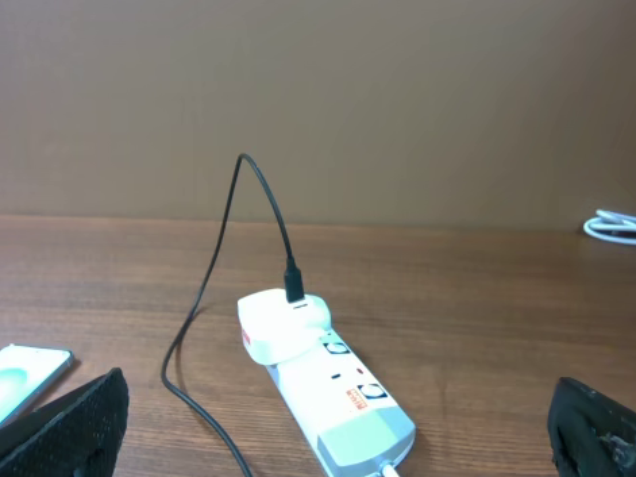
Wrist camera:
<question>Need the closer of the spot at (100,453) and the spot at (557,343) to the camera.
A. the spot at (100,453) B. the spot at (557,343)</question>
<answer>A</answer>
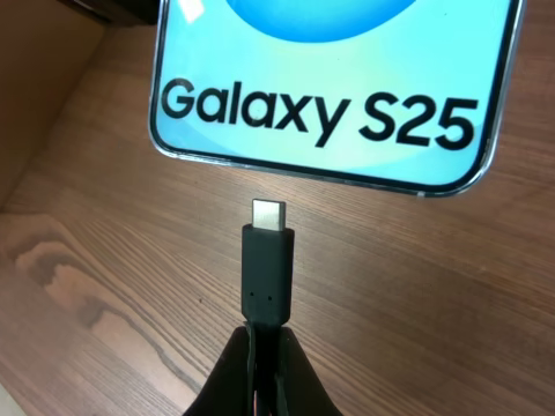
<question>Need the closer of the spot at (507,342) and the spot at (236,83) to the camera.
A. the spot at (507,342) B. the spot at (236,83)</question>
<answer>B</answer>
